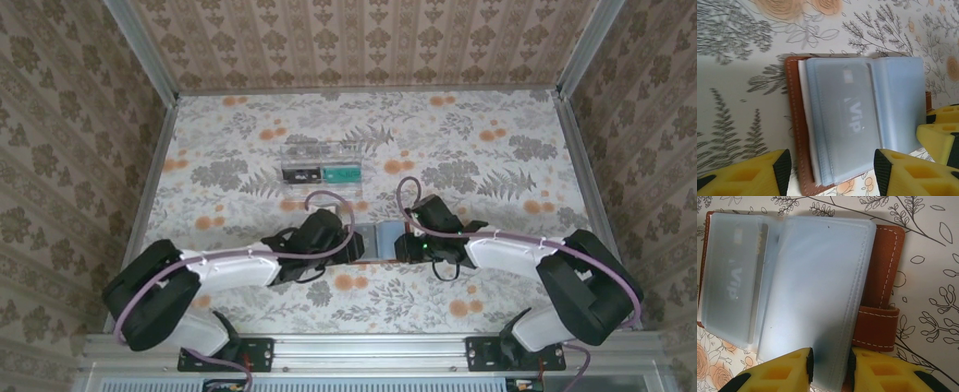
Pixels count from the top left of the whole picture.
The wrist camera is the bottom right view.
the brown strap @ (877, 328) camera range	7.9cm.
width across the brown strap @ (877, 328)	2.0cm.
